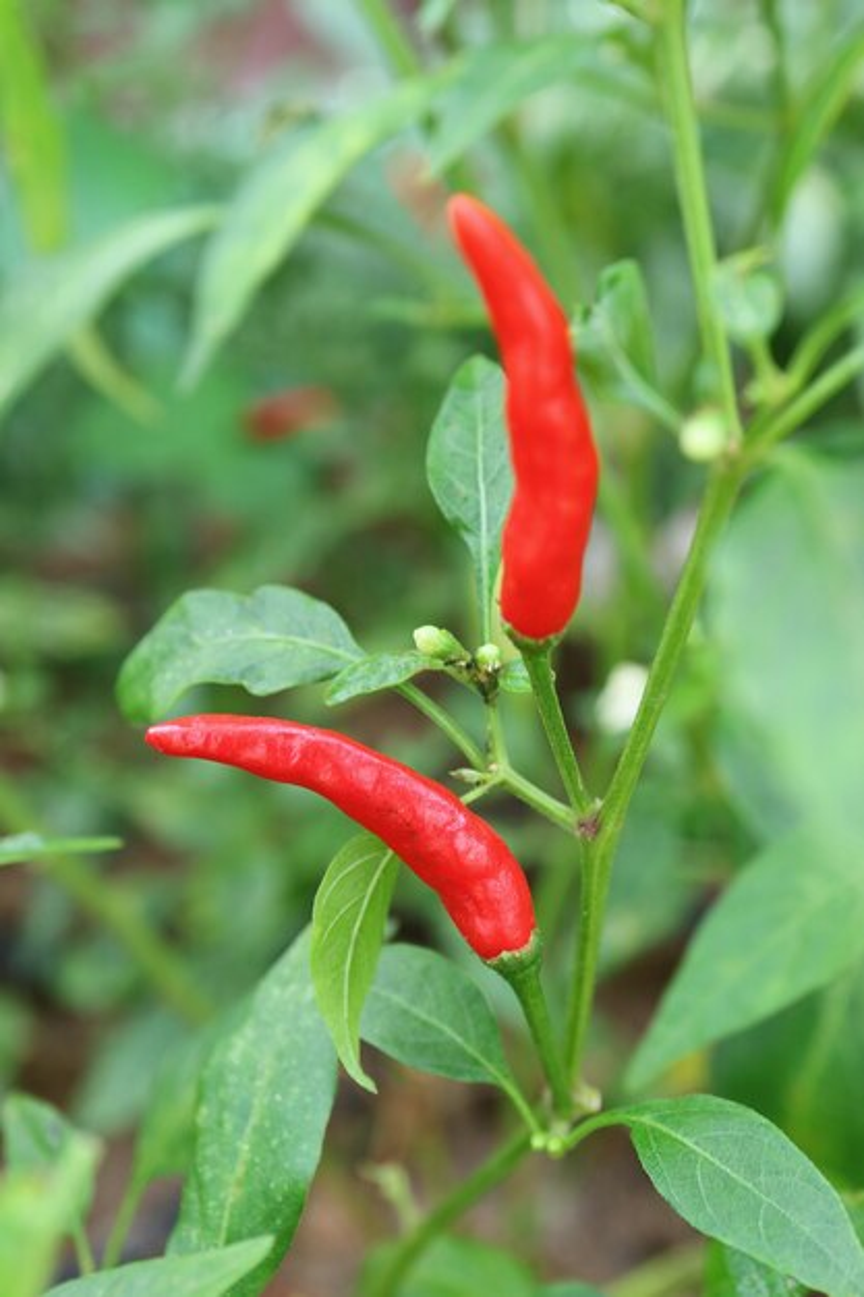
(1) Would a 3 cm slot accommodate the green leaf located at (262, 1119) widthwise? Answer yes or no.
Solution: yes
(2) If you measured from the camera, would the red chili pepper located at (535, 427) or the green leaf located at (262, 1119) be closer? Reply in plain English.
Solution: The red chili pepper located at (535, 427) and the green leaf located at (262, 1119) differ in depth, and the closer of them is the red chili pepper.
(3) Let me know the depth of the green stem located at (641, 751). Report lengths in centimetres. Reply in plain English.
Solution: The z-distance from the camera to the green stem located at (641, 751) is 29.0 cm.
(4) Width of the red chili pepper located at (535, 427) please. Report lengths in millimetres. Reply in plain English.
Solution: A gripper closing on the red chili pepper located at (535, 427) needs an opening of about 9 mm.
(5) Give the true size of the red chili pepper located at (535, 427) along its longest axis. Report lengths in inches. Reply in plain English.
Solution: The longest visible dimension of the red chili pepper located at (535, 427) is 1.9 in.
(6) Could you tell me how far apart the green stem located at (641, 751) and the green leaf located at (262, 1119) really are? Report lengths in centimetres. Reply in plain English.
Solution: The segment joining the green stem located at (641, 751) and the green leaf located at (262, 1119) has a length of 7.2 cm.
